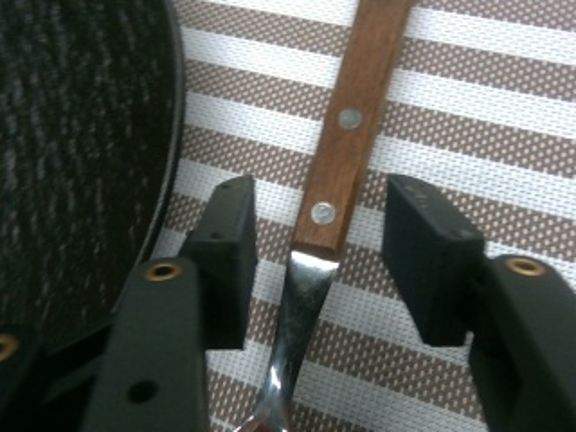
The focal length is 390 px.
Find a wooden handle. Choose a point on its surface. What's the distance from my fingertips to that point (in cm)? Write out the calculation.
Where the fingertips would meet: pixel (323, 238), depth ≈ 11.2 cm
Wooden handle: pixel (339, 162), depth ≈ 10.1 cm
Forward = object depth - fingertip depth = 10.1 - 11.2 = -1.1 cm
Right of the fingertips ≈ 0.3 cm
Down from the fingertips ≈ -2.0 cm
Straight-line distance = sqrt(forward^2 + right^2 + down^2) = sqrt((-1.1)^2 + 0.3^2 + (-2.0)^2) = 2.3 cm
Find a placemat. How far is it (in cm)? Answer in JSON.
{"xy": [530, 116], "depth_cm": 11.0}
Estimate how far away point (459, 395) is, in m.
0.10
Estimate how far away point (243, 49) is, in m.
0.13
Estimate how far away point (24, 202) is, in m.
0.12
